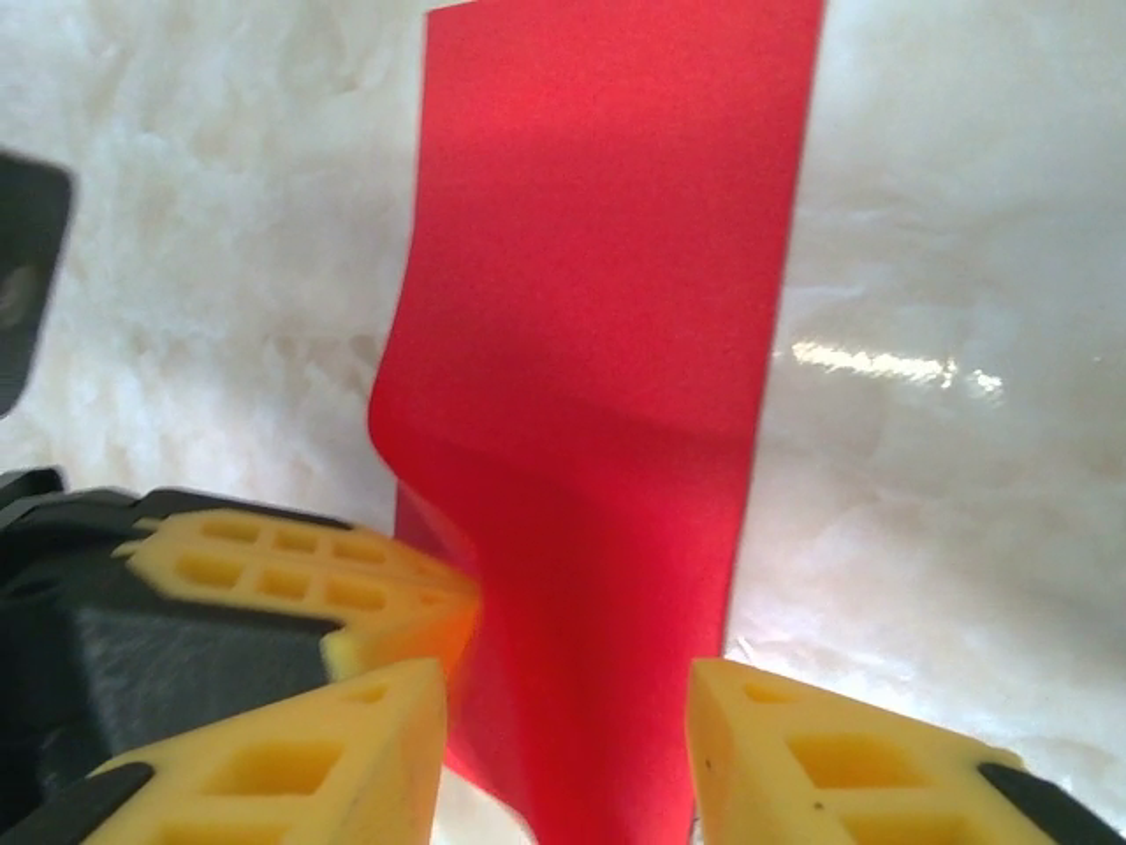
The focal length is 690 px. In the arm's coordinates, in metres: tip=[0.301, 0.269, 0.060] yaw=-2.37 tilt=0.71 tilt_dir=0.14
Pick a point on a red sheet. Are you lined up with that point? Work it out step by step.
Red sheet: pixel (569, 386)
Where the gripper would land, going straight down: (715, 597)
Error right in the picture ≈ -0.033 m
Error up in the picture ≈ 0.042 m
Picture right, in the arm's axes = (cos(yaw), sin(yaw)) = (cos(-2.37), sin(-2.37)) = (-0.717, -0.697)
Picture up, in the arm's axes = (-sin(yaw), cos(yaw)) = (0.697, -0.717)
Move = error right * picture right + error up * picture up = -0.033 * (-0.717, -0.697) + 0.042 * (0.697, -0.717) = (0.053, -0.007) m
New position = tip + move = (0.301, 0.269) + (0.053, -0.007) = (0.354, 0.262) m
Length of the move = sqrt(0.053^2 + (-0.007)^2) = 0.053 m
Lined up (within 0.02 m)? 0.053 >= 0.02, so no
